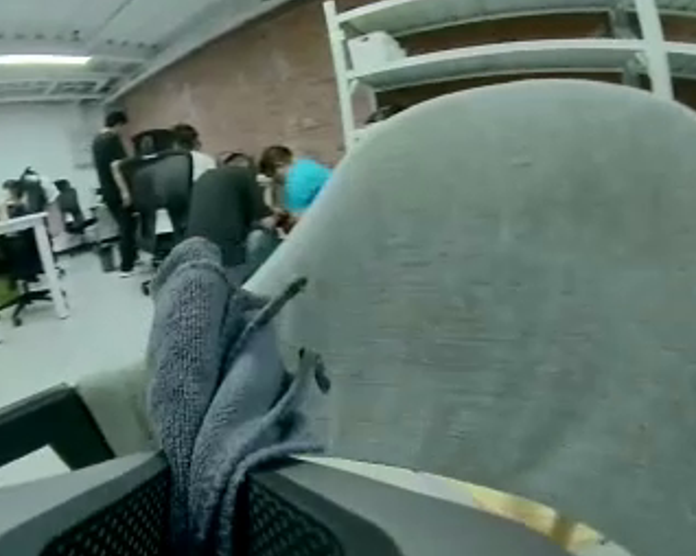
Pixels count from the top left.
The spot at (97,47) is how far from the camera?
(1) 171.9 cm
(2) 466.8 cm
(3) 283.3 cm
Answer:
3
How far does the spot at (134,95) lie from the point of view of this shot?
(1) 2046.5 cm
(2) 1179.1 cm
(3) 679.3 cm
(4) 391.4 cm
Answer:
4
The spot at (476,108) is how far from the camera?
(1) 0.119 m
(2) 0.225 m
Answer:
2
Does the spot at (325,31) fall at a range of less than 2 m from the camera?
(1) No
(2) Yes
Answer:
1
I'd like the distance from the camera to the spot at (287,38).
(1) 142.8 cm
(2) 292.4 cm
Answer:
2
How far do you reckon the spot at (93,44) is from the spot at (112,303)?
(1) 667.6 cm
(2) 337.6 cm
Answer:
2
